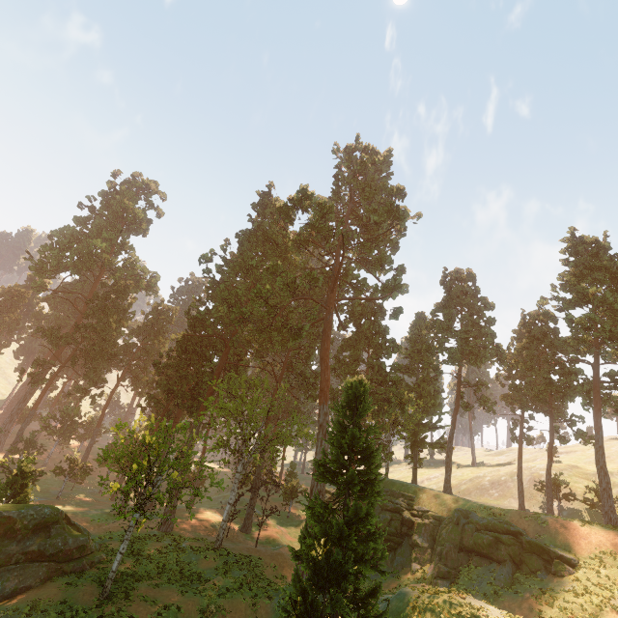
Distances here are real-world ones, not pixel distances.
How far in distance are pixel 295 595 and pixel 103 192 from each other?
236 feet

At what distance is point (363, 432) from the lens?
17422mm

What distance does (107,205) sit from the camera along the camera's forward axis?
60.4 m

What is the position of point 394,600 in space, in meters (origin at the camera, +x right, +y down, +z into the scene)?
(5.09, 17.34, 18.41)

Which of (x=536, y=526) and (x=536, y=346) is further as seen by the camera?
(x=536, y=346)

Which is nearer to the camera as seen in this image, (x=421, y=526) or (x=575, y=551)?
(x=575, y=551)

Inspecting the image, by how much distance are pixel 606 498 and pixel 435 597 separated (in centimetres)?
2053

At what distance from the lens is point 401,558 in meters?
29.6

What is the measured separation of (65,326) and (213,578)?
58187 mm

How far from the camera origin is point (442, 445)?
168ft

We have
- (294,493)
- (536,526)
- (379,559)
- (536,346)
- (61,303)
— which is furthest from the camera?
(61,303)

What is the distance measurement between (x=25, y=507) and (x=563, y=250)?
2184 inches

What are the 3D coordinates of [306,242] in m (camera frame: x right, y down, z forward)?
(-0.30, -8.11, 37.91)

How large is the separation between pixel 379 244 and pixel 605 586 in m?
34.4

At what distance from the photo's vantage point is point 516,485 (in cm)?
4638

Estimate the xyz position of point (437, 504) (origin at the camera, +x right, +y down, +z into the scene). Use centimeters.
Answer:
(1370, 2078, 3284)

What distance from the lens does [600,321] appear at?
32312mm

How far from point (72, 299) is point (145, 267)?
18.9m

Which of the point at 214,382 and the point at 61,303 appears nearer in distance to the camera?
the point at 214,382

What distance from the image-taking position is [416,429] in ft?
155

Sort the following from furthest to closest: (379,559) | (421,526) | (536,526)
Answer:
(421,526)
(536,526)
(379,559)

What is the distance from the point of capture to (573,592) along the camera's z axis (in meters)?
20.0

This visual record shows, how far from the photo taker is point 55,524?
811 inches
